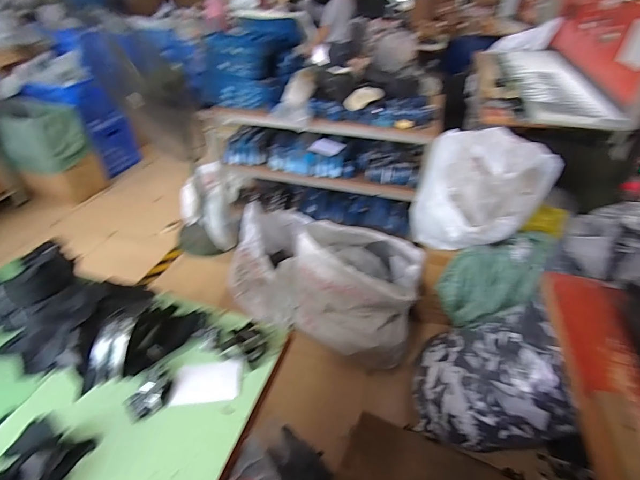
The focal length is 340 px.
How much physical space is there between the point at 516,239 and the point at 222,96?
1489mm

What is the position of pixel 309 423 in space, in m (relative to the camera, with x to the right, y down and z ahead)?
(-0.049, 0.873, 1.642)

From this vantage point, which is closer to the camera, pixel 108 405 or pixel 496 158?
pixel 108 405

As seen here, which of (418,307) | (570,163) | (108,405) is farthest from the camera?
(418,307)

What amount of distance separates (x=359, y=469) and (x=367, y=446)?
3.60 inches

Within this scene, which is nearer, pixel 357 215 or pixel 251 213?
pixel 251 213

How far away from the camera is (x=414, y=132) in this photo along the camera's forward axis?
4.697 ft

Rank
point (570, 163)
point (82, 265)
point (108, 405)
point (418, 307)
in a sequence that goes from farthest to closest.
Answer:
point (82, 265), point (418, 307), point (570, 163), point (108, 405)

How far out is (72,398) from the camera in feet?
2.700

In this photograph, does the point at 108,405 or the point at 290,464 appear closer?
the point at 108,405

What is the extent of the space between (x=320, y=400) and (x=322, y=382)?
0.079 meters

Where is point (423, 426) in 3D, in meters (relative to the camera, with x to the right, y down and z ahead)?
(0.419, 0.747, 1.376)

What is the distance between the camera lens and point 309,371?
1687 millimetres

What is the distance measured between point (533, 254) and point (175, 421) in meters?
1.416

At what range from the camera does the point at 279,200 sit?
1944 mm

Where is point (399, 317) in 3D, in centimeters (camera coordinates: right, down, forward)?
(37.5, 36.1, 160.6)

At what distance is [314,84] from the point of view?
1534mm

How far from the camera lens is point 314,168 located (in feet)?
5.530

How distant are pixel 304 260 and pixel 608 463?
4.033 feet

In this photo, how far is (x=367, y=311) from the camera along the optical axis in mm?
1562

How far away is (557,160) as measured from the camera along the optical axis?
1269 millimetres

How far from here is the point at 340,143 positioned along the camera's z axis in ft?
5.524

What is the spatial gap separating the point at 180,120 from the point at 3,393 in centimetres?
167.1
